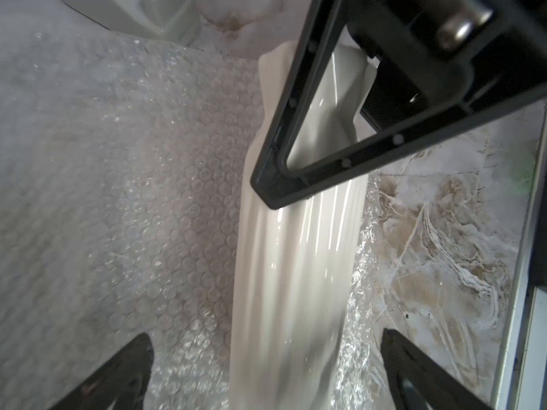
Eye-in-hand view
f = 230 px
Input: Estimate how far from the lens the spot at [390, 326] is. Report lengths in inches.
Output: 7.2 in.
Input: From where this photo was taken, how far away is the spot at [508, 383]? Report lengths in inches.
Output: 7.5 in.
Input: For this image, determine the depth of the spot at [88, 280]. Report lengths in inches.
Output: 6.1 in.
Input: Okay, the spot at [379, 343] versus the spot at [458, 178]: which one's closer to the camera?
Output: The spot at [379, 343].
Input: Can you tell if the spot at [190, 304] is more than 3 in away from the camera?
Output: Yes.
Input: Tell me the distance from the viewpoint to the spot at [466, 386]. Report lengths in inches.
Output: 7.3 in.
